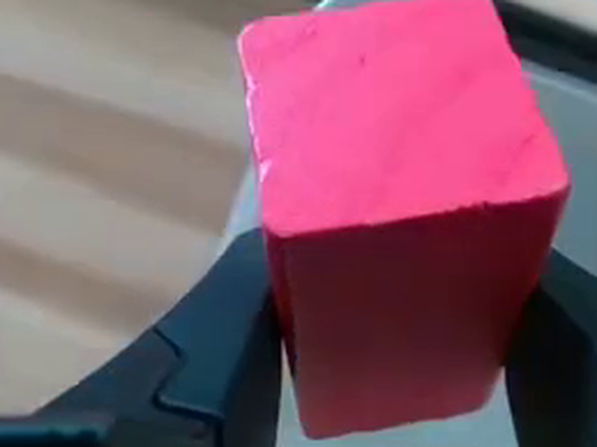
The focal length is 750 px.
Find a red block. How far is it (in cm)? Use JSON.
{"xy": [397, 192], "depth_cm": 7.1}
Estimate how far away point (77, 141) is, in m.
0.28
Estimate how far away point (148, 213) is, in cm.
27.4
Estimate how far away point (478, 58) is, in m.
0.08
